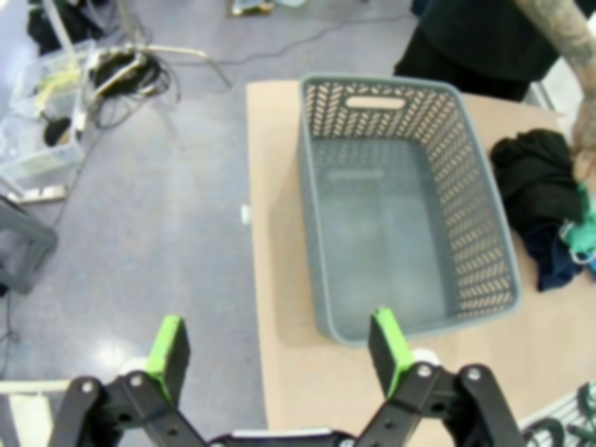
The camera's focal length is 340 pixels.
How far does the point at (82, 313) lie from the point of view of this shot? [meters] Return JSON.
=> {"value_m": 1.142}
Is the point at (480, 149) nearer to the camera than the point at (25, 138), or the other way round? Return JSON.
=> {"value": "point at (480, 149)"}
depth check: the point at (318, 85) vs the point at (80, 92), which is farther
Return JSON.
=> {"value": "point at (80, 92)"}
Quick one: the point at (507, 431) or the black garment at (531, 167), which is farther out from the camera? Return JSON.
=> {"value": "black garment at (531, 167)"}
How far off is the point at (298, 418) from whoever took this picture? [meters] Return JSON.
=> {"value_m": 0.359}
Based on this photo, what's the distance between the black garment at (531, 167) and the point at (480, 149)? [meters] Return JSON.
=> {"value_m": 0.135}
